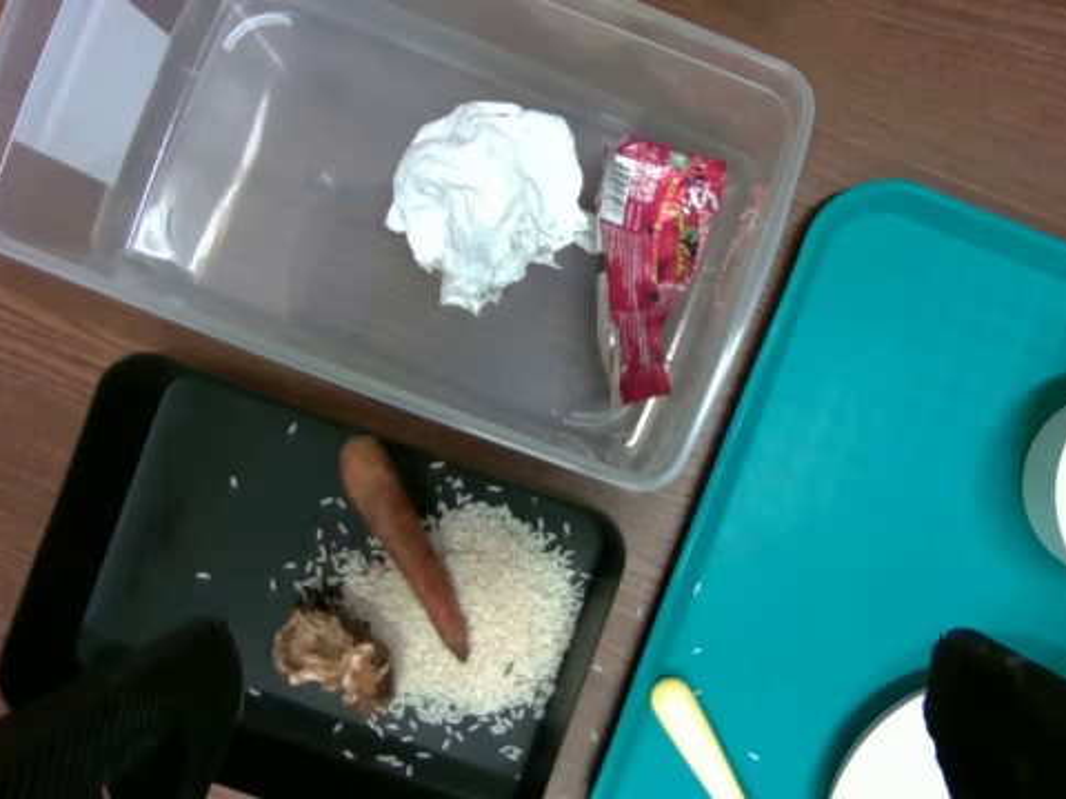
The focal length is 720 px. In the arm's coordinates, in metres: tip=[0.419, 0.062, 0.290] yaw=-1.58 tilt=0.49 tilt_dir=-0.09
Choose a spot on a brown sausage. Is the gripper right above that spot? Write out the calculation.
Brown sausage: at (369, 473)
Spot straight below the gripper: (562, 481)
Error right in the picture: about -0.097 m
Error up in the picture: about 0.005 m
Picture right, in the arm's axes = (cos(yaw), sin(yaw)) = (cos(-1.58), sin(-1.58)) = (-0.009, -1.000)
Picture up, in the arm's axes = (-sin(yaw), cos(yaw)) = (1.000, -0.009)
Move = error right * picture right + error up * picture up = -0.097 * (-0.009, -1.000) + 0.005 * (1.000, -0.009) = (0.006, 0.097) m
New position = tip + move = (0.419, 0.062) + (0.006, 0.097) = (0.425, 0.159) m
Length of the move = sqrt(0.006^2 + 0.097^2) = 0.097 m
Lined up (within 0.02 m)? 0.097 >= 0.02, so no
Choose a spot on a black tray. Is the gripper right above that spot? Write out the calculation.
Black tray: at (156, 522)
Spot straight below the gripper: (562, 481)
Error right in the picture: about -0.217 m
Error up in the picture: about -0.023 m
Picture right, in the arm's axes = (cos(yaw), sin(yaw)) = (cos(-1.58), sin(-1.58)) = (-0.009, -1.000)
Picture up, in the arm's axes = (-sin(yaw), cos(yaw)) = (1.000, -0.009)
Move = error right * picture right + error up * picture up = -0.217 * (-0.009, -1.000) + (-0.023) * (1.000, -0.009) = (-0.021, 0.217) m
New position = tip + move = (0.419, 0.062) + (-0.021, 0.217) = (0.398, 0.279) m
Length of the move = sqrt((-0.021)^2 + 0.217^2) = 0.218 m
Lined up (within 0.02 m)? 0.218 >= 0.02, so no
